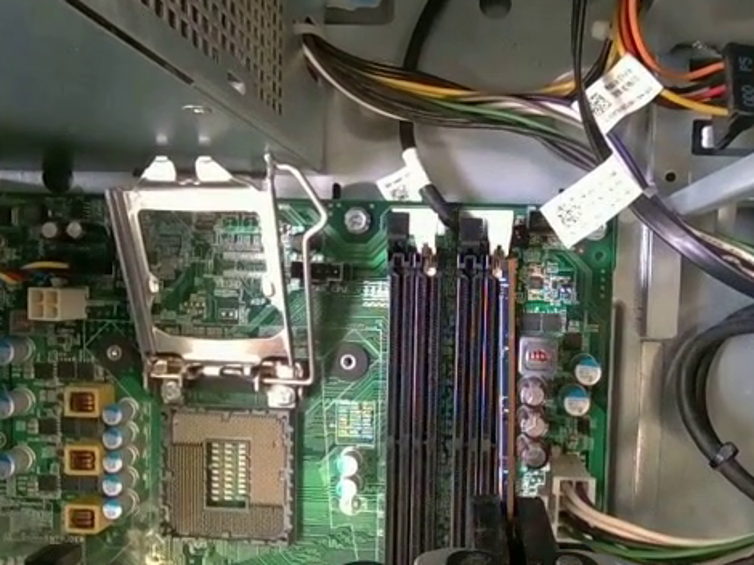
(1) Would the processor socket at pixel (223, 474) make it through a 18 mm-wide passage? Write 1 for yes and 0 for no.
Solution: 0
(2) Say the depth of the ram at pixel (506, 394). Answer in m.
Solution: 0.190 m
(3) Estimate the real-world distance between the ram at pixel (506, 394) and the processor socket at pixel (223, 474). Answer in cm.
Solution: 9.3 cm
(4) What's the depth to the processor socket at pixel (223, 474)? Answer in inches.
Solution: 7.9 in
